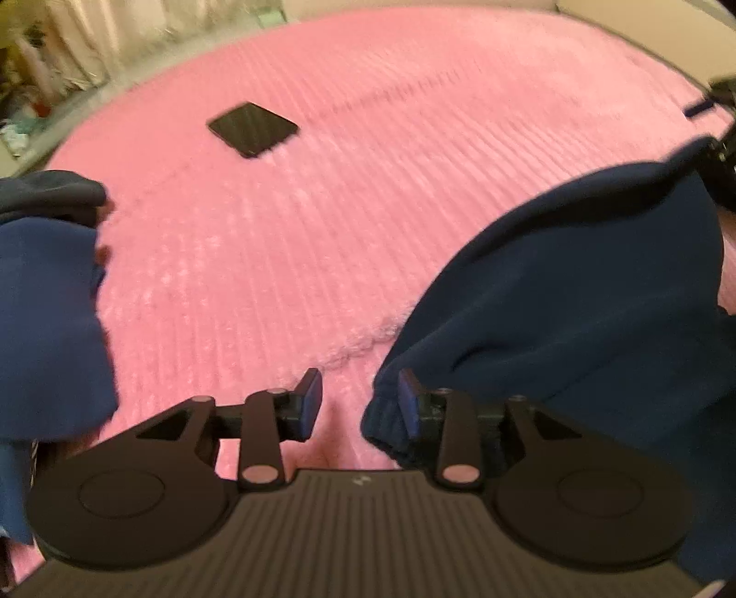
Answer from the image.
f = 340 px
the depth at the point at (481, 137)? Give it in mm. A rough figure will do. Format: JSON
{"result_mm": 324}
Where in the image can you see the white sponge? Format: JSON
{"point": null}
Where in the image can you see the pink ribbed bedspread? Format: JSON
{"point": [368, 184]}
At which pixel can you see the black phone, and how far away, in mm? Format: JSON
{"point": [253, 129], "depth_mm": 391}
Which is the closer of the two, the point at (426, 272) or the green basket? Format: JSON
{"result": null}
